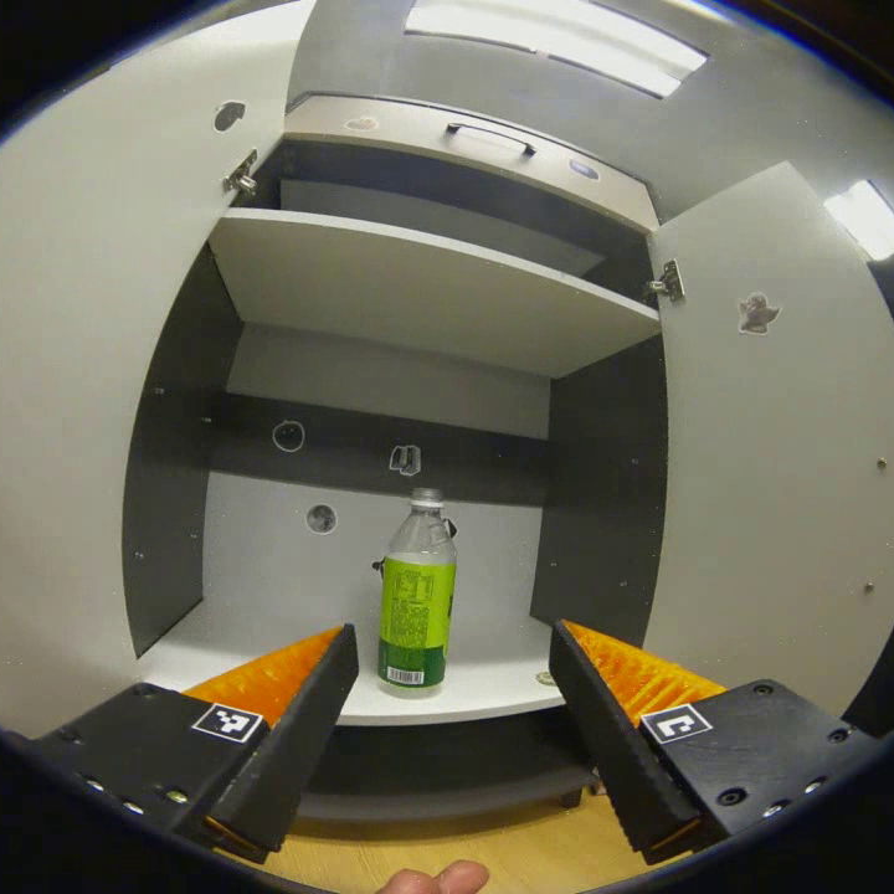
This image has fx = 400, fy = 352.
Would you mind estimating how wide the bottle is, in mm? 53
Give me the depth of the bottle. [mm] 286
